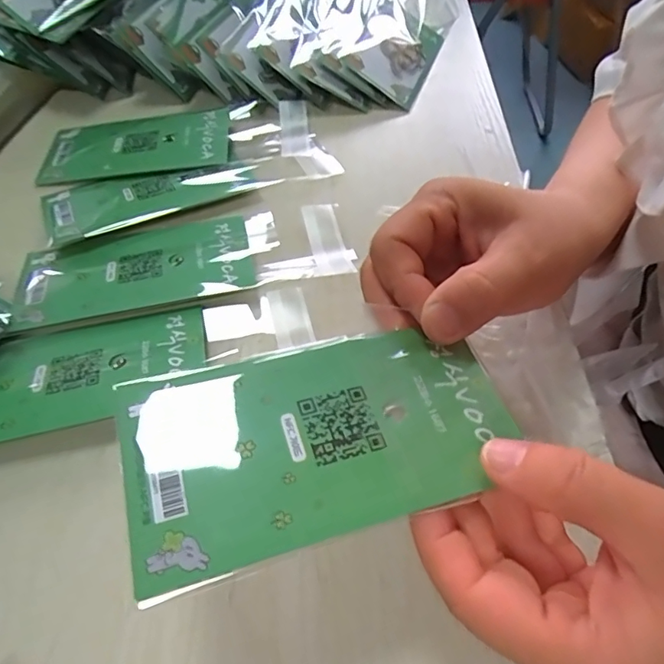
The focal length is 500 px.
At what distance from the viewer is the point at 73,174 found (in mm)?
342

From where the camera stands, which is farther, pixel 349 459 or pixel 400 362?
pixel 400 362

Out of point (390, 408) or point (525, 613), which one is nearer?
point (525, 613)

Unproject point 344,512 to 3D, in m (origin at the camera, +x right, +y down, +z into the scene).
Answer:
(0.004, 0.053, 0.148)

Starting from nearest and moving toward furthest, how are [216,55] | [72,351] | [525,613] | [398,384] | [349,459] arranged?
[525,613] → [349,459] → [398,384] → [72,351] → [216,55]

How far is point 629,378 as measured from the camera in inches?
9.74

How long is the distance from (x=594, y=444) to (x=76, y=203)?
1.070ft

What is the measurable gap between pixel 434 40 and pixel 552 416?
14.67 inches

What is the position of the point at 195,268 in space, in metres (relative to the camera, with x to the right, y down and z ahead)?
(-0.077, -0.036, 0.285)

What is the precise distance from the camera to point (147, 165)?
34.0 centimetres

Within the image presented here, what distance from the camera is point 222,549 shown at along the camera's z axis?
140mm

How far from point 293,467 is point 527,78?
2126 mm

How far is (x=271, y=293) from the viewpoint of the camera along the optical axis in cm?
28.0

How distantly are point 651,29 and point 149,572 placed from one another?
0.881 feet

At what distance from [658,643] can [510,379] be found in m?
0.136

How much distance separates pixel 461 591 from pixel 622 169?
0.208 meters

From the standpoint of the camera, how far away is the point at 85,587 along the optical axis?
0.193 metres

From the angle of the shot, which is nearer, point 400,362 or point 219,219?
point 400,362

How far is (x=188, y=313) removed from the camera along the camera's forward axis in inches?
10.58

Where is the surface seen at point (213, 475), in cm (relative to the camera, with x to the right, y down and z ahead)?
(-3.6, 4.3, 15.1)

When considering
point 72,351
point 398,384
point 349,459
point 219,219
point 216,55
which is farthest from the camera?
point 216,55

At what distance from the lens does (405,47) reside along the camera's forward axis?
0.420 m

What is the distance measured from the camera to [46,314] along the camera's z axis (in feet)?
0.870
